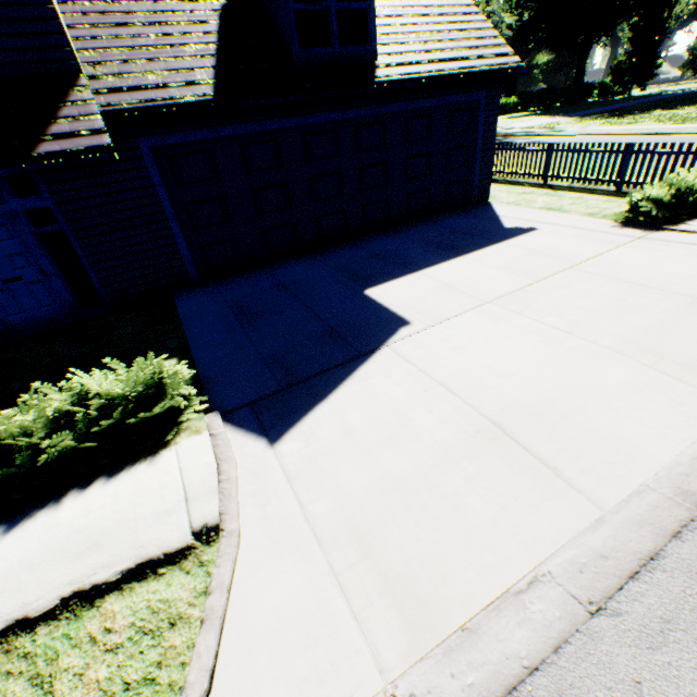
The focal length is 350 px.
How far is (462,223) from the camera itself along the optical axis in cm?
983

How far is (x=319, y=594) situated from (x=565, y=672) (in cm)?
162

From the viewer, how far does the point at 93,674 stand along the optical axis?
2.32 metres

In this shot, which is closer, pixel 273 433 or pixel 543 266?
pixel 273 433

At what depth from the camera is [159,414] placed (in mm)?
4199

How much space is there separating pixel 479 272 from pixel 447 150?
16.8ft

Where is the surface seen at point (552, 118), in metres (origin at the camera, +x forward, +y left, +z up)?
(35.50, -20.80, 23.46)

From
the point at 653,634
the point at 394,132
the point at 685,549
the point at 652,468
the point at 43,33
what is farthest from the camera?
the point at 394,132

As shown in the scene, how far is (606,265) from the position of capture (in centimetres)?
663

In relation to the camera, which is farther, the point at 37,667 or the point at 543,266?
the point at 543,266

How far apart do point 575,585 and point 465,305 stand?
14.1 ft

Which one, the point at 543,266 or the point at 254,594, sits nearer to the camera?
the point at 254,594

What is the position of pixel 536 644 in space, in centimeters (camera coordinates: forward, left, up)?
(225, -121, -191)

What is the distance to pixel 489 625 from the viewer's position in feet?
7.72

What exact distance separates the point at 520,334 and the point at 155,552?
16.4ft

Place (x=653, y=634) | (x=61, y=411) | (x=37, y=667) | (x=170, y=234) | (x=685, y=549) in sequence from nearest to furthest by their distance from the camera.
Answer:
(x=653, y=634), (x=37, y=667), (x=685, y=549), (x=61, y=411), (x=170, y=234)

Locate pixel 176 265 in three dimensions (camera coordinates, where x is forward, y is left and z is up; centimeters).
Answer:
(788, 388, 188)

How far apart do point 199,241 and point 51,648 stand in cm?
724

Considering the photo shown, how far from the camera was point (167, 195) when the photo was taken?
721 cm

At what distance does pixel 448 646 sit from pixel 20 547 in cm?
371

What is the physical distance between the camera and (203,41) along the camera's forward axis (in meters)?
7.16

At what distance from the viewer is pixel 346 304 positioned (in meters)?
6.55

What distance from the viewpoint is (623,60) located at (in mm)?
48375
